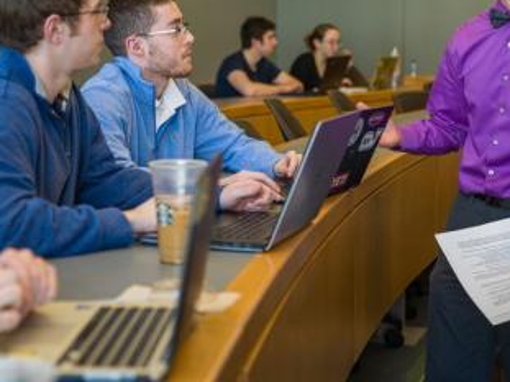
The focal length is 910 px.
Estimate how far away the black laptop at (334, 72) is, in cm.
752.0
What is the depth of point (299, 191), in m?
1.846
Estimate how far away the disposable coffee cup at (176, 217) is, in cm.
154.3
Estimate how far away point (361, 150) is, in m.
2.277
